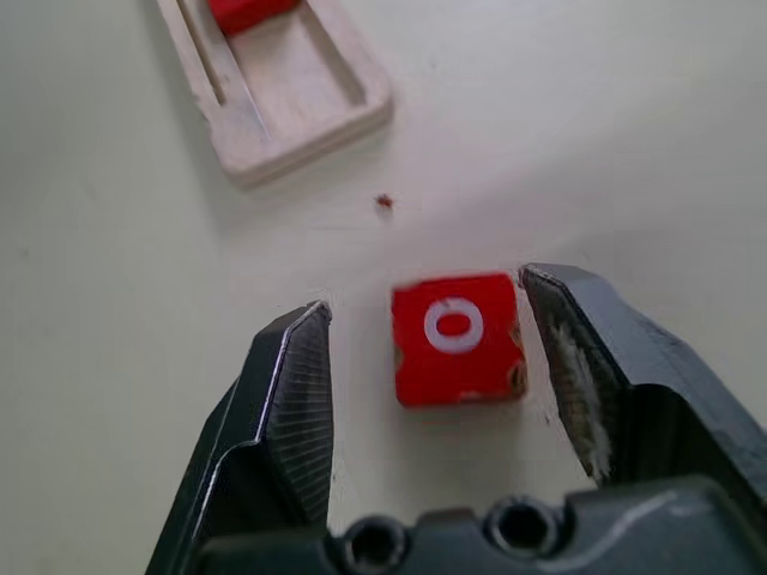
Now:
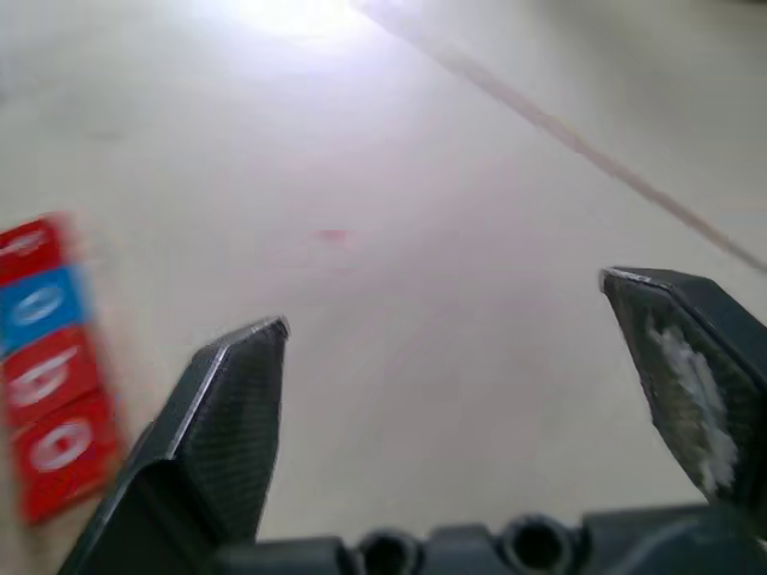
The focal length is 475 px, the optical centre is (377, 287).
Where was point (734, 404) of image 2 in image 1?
on the gripper
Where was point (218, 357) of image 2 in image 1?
on the gripper
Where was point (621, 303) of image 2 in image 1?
on the gripper
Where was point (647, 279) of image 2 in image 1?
on the gripper
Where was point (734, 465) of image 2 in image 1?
on the gripper
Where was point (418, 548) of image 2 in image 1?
on the gripper
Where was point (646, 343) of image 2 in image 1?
on the gripper
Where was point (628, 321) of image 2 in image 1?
on the gripper
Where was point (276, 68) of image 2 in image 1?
out of view
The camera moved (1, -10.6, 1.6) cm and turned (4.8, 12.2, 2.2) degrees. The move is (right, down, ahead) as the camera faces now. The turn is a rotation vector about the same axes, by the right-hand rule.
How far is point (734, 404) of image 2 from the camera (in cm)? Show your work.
In image 1: it moves with the camera, so can't triangulate
Depth ≈ 6.2 cm
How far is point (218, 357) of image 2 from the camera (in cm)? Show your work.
In image 1: it moves with the camera, so can't triangulate
Depth ≈ 7.7 cm
